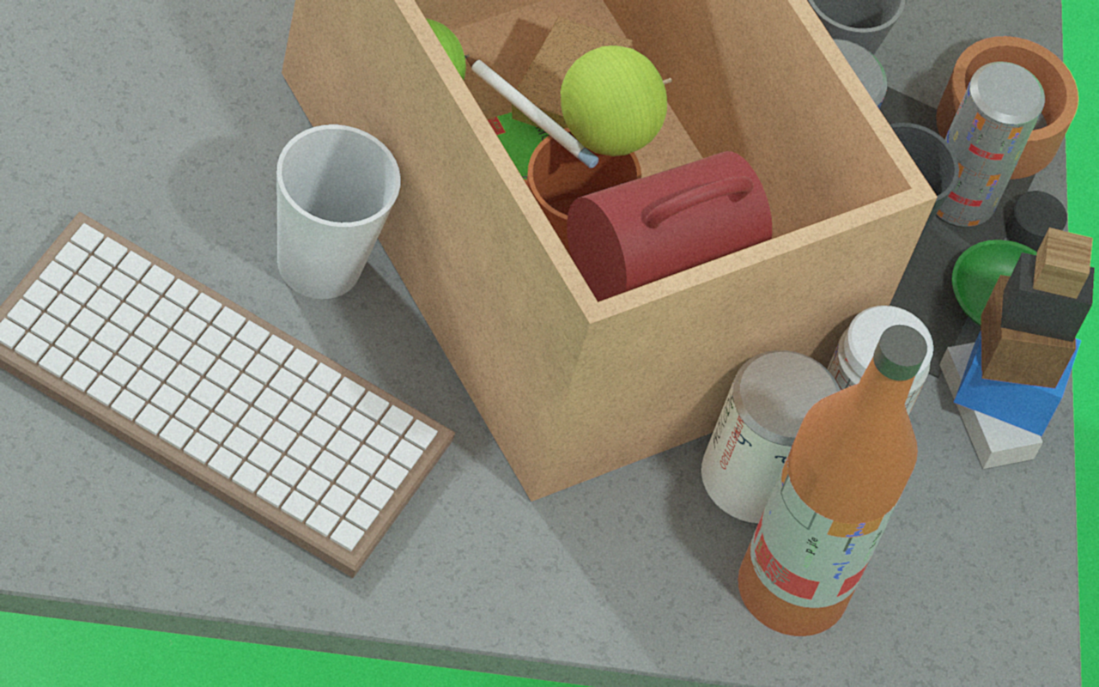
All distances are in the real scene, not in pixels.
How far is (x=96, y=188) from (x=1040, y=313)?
0.651m

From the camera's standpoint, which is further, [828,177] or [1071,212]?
[1071,212]

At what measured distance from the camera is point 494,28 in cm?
283.0

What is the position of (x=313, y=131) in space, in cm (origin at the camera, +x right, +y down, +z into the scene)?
(-15.8, -14.2, 262.8)

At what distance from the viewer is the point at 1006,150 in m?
2.728

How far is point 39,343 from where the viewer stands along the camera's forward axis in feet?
8.552

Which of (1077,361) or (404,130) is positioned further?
(1077,361)

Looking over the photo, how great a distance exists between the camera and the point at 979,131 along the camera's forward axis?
2717 millimetres

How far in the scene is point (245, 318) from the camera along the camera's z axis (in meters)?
2.649

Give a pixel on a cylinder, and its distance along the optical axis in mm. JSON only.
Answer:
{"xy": [1035, 218], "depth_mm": 2792}

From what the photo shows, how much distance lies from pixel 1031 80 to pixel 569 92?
0.346 meters

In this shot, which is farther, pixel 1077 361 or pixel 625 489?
pixel 1077 361

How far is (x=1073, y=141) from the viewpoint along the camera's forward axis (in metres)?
4.033

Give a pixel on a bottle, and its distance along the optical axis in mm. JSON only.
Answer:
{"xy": [834, 495], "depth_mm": 2457}

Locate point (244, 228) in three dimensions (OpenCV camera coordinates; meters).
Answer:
(-0.210, -0.079, 2.705)

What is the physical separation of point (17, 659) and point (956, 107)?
1.128 m

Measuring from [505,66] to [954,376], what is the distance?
1.292 ft

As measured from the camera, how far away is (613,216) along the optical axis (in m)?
2.534

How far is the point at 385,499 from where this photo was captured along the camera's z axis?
2588 millimetres
